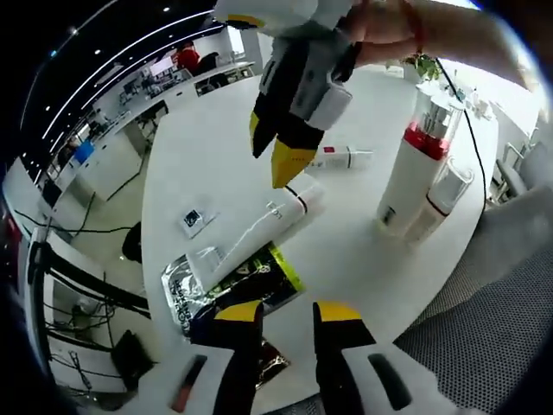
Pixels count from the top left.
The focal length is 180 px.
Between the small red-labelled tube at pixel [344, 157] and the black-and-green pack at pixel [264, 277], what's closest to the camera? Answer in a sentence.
From the camera's viewpoint, the closer of the small red-labelled tube at pixel [344, 157] and the black-and-green pack at pixel [264, 277] is the black-and-green pack.
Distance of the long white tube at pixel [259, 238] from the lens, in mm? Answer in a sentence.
From where the picture was taken, the long white tube at pixel [259, 238] is about 198 millimetres away.
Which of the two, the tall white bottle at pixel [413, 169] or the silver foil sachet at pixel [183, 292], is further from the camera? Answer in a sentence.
Of the pair the tall white bottle at pixel [413, 169] and the silver foil sachet at pixel [183, 292], the one farther out is the silver foil sachet.
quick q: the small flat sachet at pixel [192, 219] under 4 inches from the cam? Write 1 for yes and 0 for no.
0
